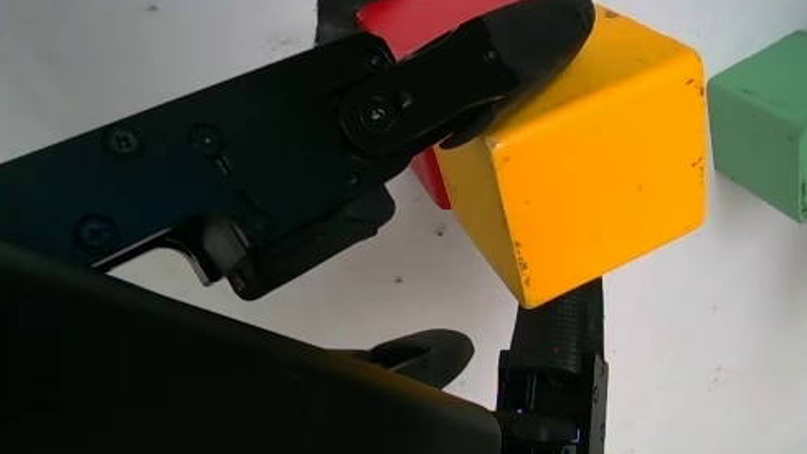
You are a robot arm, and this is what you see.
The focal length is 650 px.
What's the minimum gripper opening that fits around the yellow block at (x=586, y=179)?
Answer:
6.2 cm.
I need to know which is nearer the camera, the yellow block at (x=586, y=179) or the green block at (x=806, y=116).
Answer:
The yellow block.
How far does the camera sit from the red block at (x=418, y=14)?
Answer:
17.5 cm.
